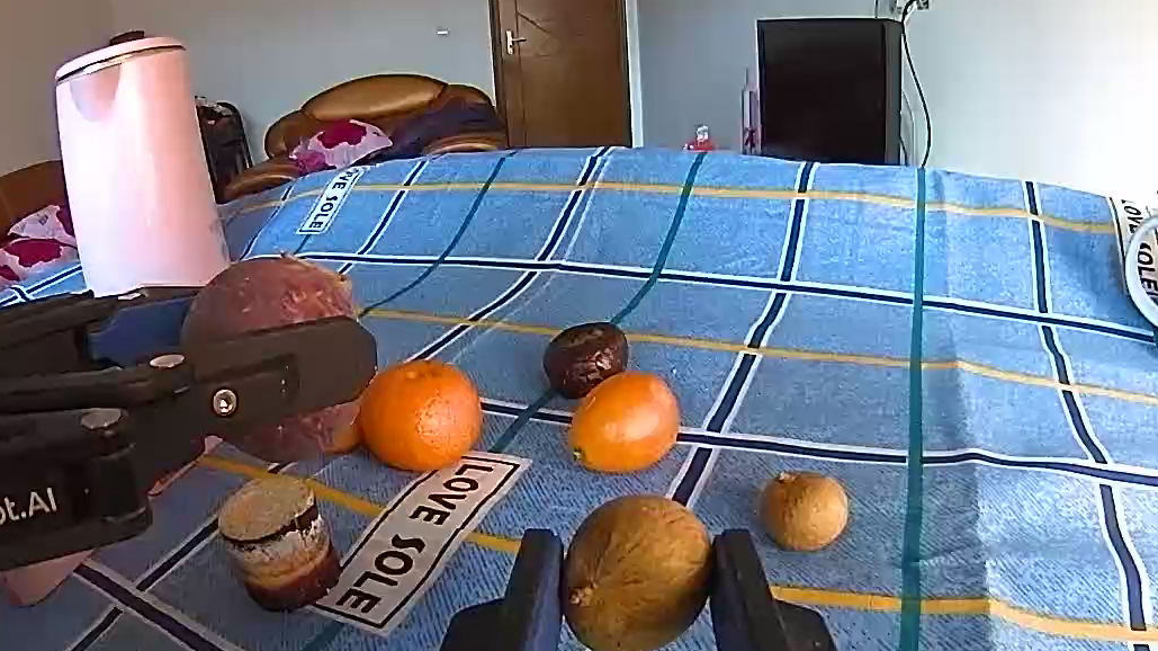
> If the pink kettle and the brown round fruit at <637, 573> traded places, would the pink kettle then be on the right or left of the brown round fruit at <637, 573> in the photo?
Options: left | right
right
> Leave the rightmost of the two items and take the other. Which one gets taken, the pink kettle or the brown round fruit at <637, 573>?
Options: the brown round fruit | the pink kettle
the pink kettle
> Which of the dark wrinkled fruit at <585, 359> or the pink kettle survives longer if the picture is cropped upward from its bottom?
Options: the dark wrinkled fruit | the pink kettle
the pink kettle
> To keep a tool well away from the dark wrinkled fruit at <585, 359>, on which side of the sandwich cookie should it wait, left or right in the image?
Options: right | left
left
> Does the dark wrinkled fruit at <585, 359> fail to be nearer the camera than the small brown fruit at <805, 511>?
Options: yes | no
yes
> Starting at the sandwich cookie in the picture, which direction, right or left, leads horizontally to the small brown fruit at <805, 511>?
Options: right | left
right
